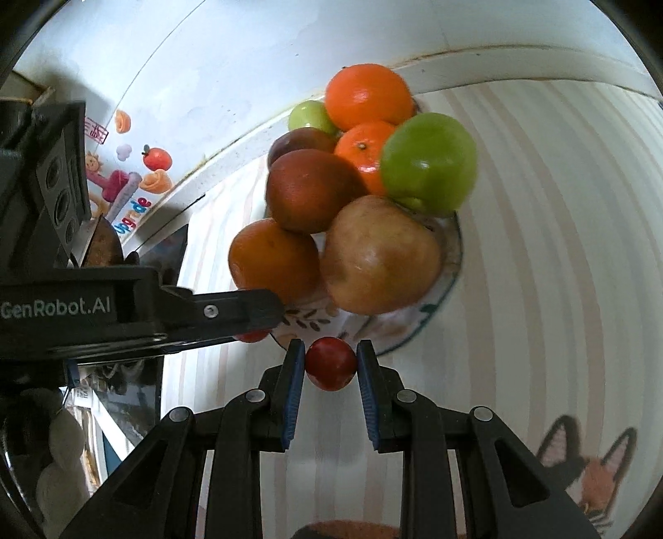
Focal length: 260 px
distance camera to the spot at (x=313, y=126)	20.7 centimetres
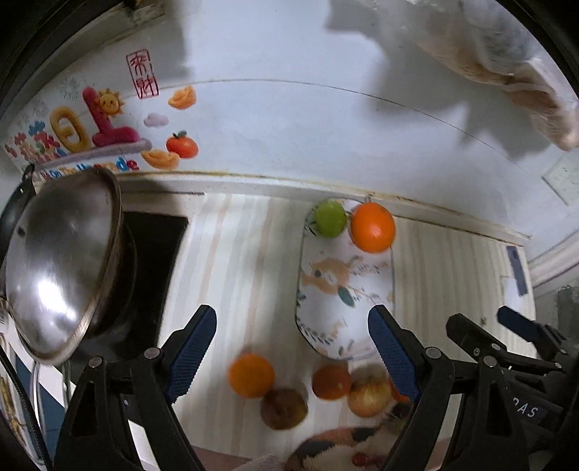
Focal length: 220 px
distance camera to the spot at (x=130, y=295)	26.2 centimetres
